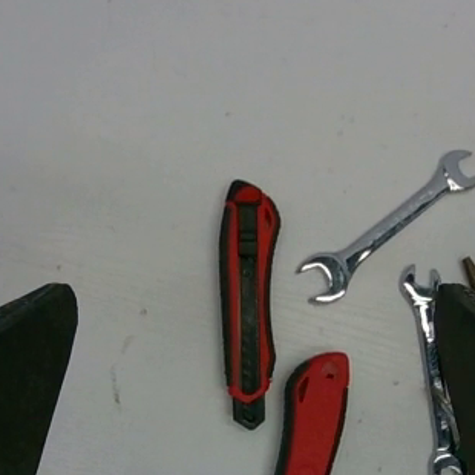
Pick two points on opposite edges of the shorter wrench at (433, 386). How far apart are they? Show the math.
Real size: about 12.3 cm
Opposite edges: (419, 284), (445, 469)
Size in the image = sqrt((445 - 419)^2 + (469 - 284)^2) = 187 px
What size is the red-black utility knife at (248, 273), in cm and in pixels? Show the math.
Real size: about 15.2 cm
Opposite edges: (243, 425), (251, 186)
Size in the image = sqrt((251 - 243)^2 + (425 - 186)^2) = 239 px
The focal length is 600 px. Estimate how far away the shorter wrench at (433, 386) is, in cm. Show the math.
Distance from the camera = focal length * real size / size in the image = 600 * 12.3 / 187 = 39.5 cm
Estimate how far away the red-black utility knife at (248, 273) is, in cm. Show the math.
Distance from the camera = focal length * real size / size in the image = 600 * 15.2 / 239 = 38.2 cm
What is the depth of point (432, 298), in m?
0.420
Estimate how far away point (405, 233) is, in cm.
43.1
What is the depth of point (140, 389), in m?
0.369
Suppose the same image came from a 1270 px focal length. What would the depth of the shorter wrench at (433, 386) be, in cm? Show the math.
Distance from the camera = focal length * real size / size in the image = 1270 * 12.3 / 187 = 83.5 cm
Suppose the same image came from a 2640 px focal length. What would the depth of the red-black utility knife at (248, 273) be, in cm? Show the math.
Distance from the camera = focal length * real size / size in the image = 2640 * 15.2 / 239 = 167.9 cm
